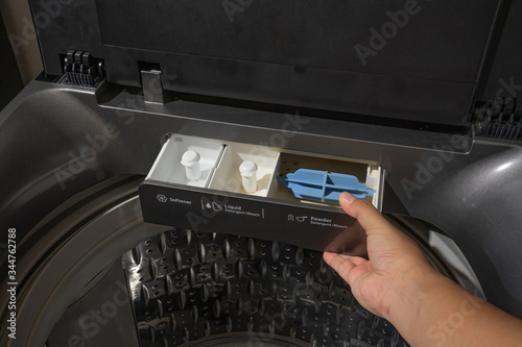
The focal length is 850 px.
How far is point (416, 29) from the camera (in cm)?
75.2
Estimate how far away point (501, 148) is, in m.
0.78
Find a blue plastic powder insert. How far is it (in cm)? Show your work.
Pixel: (324, 186)
Edges: (278, 180), (374, 191)
Size in pixels = sqrt((374 - 278)^2 + (191 - 180)^2) = 97 px
Real size: about 9.3 cm
Depth = focal length * real size / size in pixels = 850 * 9.3 / 97 = 81.5 cm
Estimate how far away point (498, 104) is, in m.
0.78
